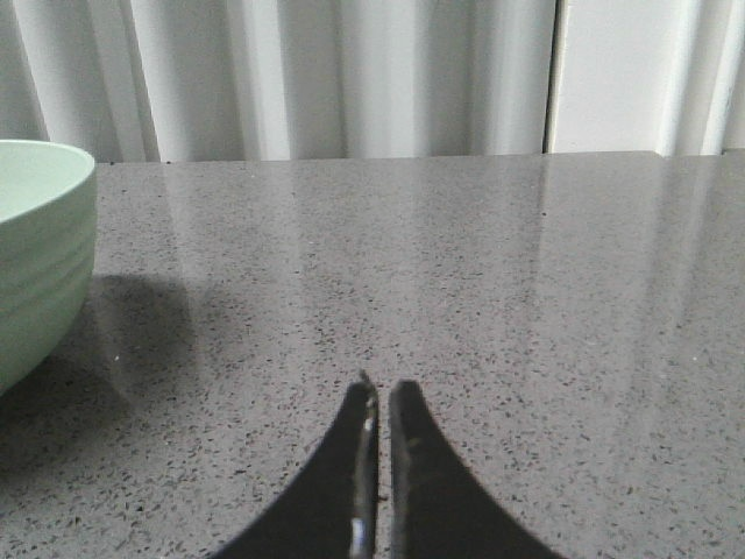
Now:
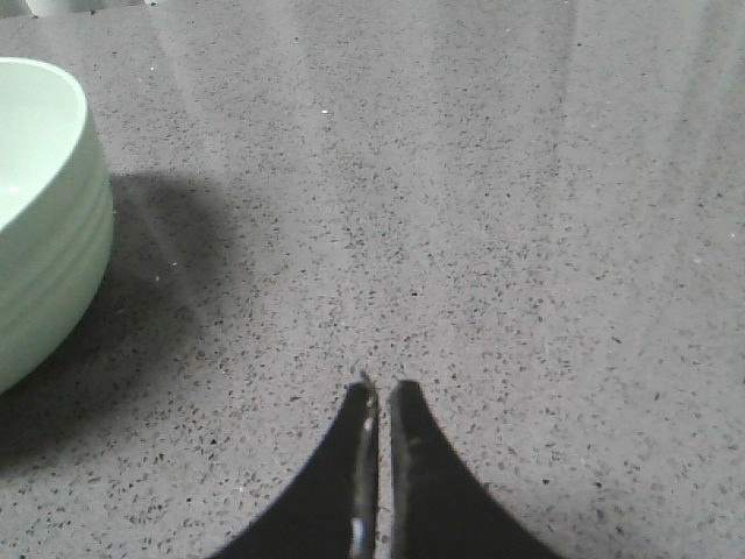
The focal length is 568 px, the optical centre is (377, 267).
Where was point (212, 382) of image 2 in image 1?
[152, 452]
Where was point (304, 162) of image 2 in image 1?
[285, 277]
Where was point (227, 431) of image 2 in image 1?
[158, 499]
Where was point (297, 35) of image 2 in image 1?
[294, 191]
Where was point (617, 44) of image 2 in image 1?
[578, 216]
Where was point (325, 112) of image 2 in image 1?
[311, 243]
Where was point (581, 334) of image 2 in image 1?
[549, 430]
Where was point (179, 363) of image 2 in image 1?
[120, 433]
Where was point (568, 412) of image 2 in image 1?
[536, 501]
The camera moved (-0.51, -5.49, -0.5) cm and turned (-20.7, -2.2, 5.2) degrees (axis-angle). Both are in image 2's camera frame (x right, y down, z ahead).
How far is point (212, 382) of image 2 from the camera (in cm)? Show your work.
Same point in image 1: (152, 452)
Lens distortion: small
Corrected for the turn = (152, 452) rotated by (20.7, 2.2, -5.2) degrees = (196, 257)
Parallax in y = 257 - 382 = -125 px
Pixels from centre = 257 - 267 = -10 px
Depth = (focal length × move down - pixels from centre × move ahead) / parallax = (568 × (-5.49) - (-10) × (-0.5)) / (-125) = (-3118.32 - 5) / (-125) = -3123.32 / (-125) = 25.0 cm
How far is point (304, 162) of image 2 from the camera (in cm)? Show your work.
Same point in image 1: (285, 277)
Lens distortion: small
Corrected for the turn = (285, 277) rotated by (20.7, 2.2, -5.2) degrees = (294, 73)
Parallax in y = 73 - 162 = -89 px
Pixels from centre = 73 - 267 = -194 px
Depth = (focal length × move down - pixels from centre × move ahead) / parallax = (568 × (-5.49) - (-194) × (-0.5)) / (-89) = (-3118.32 - 97) / (-89) = -3215.32 / (-89) = 36.1 cm
